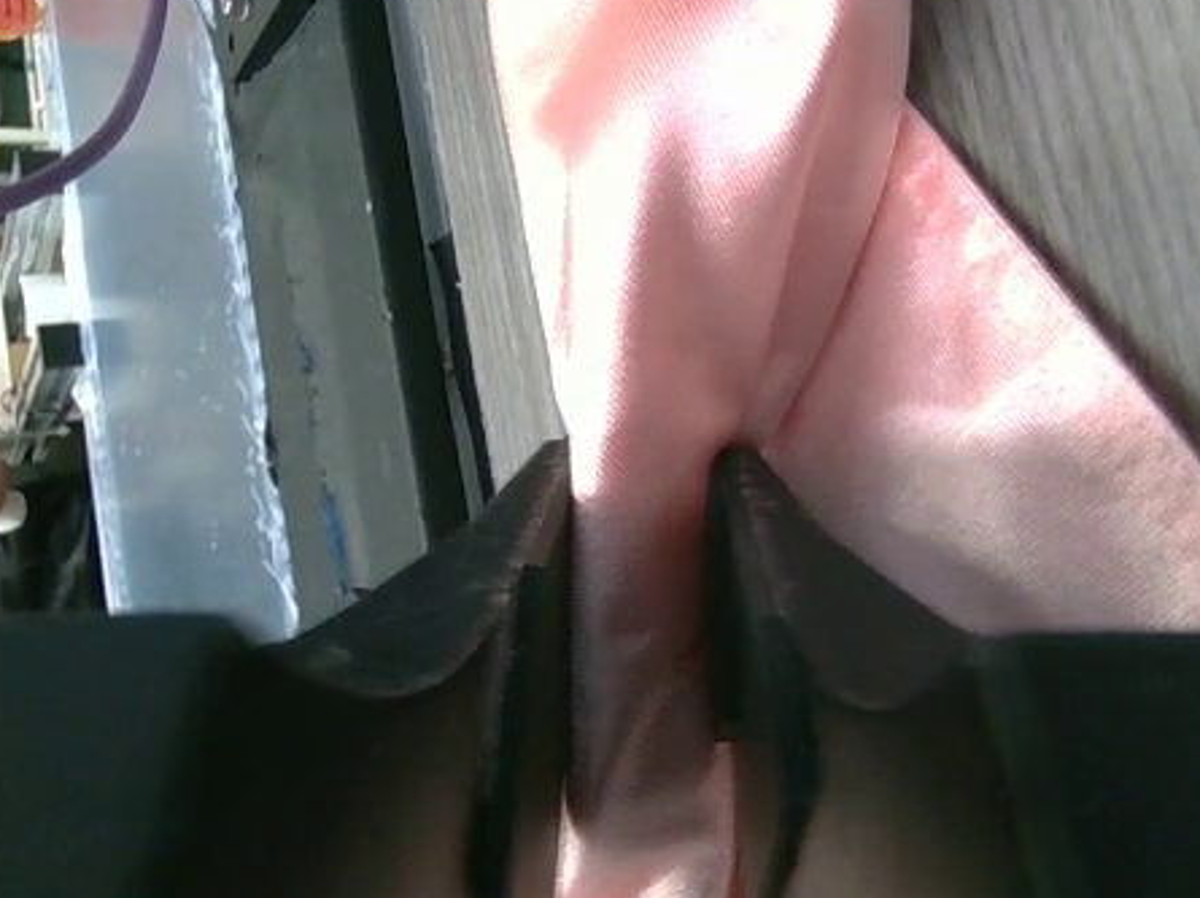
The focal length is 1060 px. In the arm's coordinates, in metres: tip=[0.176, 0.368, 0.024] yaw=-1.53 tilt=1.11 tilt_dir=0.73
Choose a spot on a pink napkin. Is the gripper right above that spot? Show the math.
Pink napkin: pixel (775, 268)
Going straight down, the gripper lands at: (728, 461)
Gap right in the image ≈ 0.030 m
Gap up in the image ≈ 0.031 m
Image right, in the arm's axes = (cos(yaw), sin(yaw)) = (cos(-1.53), sin(-1.53)) = (0.041, -0.999)
Image up, in the arm's axes = (-sin(yaw), cos(yaw)) = (0.999, 0.041)
Move = gap right · image right + gap up · image up = 0.030 · (0.041, -0.999) + 0.031 · (0.999, 0.041) = (0.032, -0.029) m
Goal = tip + move = (0.176, 0.368) + (0.032, -0.029) = (0.208, 0.339) m
Distance to move = √(0.032² + (-0.029)²) = 0.043 m
Lined up (within 0.02 m)? 0.043 ≥ 0.02, so no
